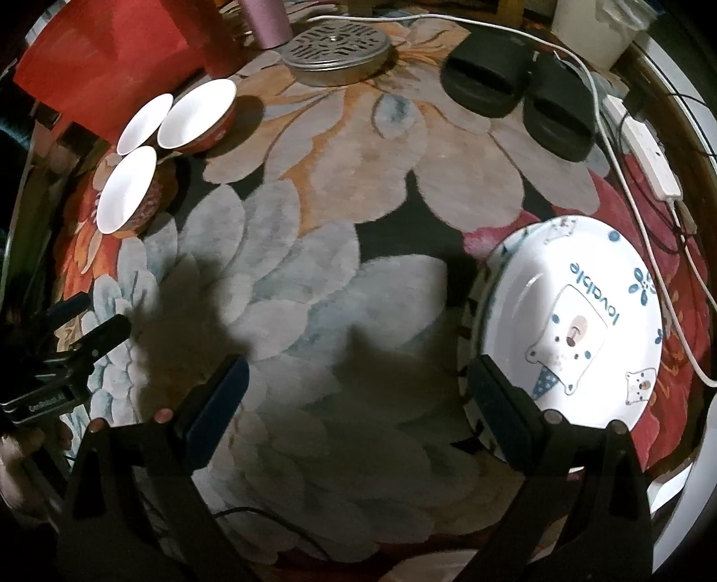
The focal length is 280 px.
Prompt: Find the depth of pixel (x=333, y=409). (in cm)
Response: 19.8 cm

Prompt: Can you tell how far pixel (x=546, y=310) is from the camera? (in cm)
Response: 16.5 cm

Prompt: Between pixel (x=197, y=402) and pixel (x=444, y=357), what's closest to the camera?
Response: pixel (x=197, y=402)

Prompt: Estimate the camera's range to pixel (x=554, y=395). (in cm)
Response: 15.2 cm

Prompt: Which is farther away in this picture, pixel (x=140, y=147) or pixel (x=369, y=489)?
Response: pixel (x=140, y=147)

